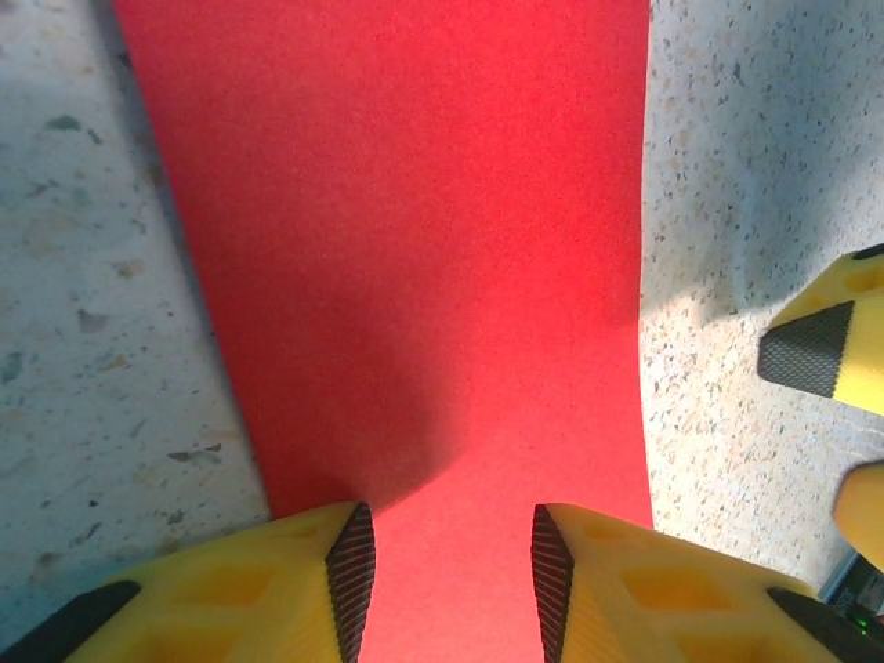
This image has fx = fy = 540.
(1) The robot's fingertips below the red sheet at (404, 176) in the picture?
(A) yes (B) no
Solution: (A)
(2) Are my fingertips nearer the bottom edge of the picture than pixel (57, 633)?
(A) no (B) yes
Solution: (A)
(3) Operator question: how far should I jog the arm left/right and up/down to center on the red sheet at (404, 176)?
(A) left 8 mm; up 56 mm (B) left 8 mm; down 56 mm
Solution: (A)
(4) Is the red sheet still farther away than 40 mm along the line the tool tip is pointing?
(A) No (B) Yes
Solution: (A)
